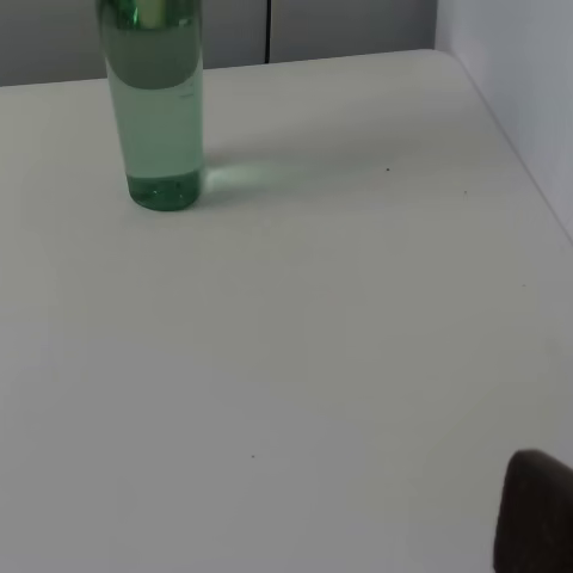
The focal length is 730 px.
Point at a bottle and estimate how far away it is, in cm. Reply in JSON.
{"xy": [149, 36], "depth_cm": 40.4}
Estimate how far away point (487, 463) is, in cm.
36.0
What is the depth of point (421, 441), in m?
0.370
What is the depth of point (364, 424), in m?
0.378
